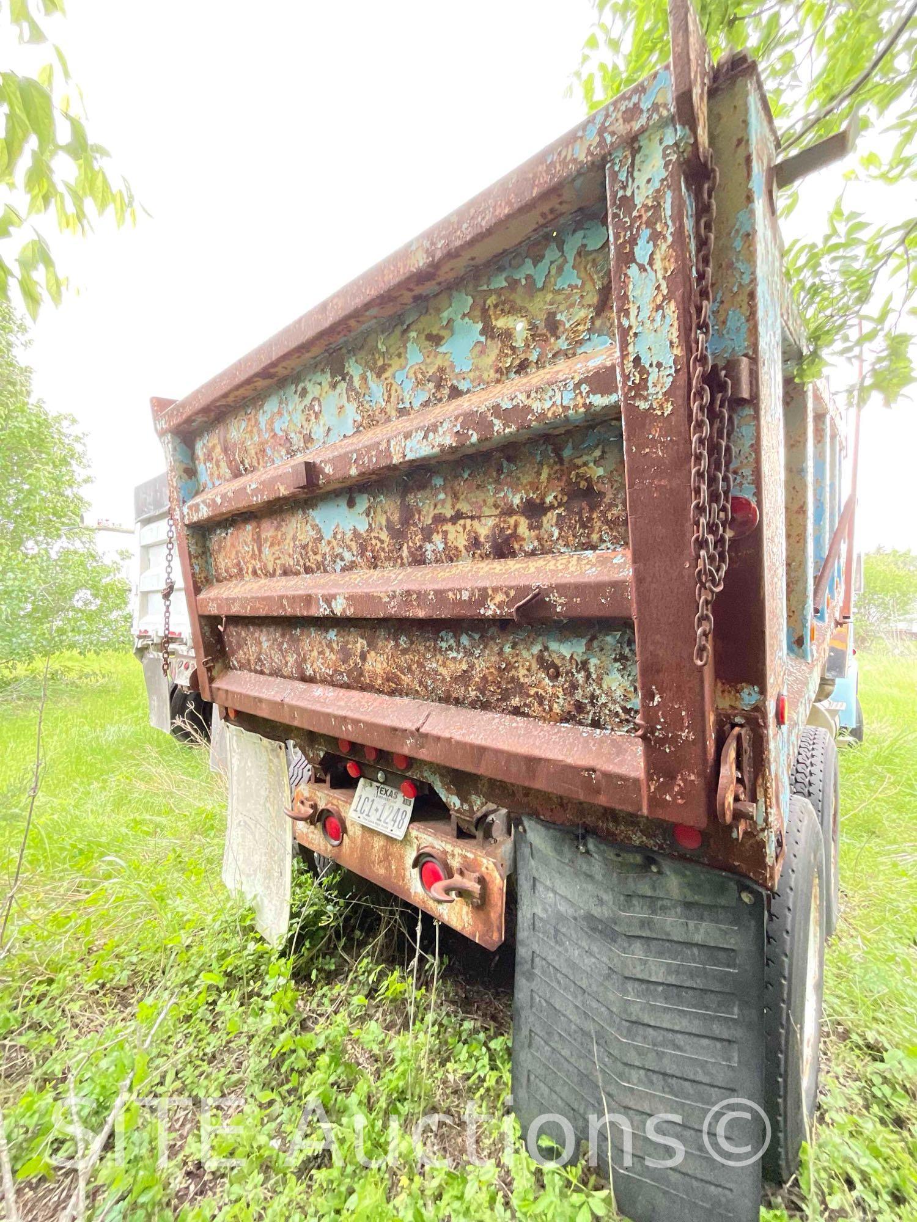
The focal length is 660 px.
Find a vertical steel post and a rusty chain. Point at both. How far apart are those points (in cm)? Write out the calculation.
Vertical steel post: at (751, 435), depth ≈ 148.0 cm
Rusty chain: at (709, 435), depth ≈ 143.5 cm
Gap across the image ≈ 11.1 cm
Depth gap = 148.0 − 143.5 = 4.5 cm
Distance = √(gap across the image² + depth gap²) = √(11.1² + 4.5²) = 12.0 cm
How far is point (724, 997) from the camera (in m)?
1.692
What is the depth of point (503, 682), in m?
1.907
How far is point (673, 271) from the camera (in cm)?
140.2
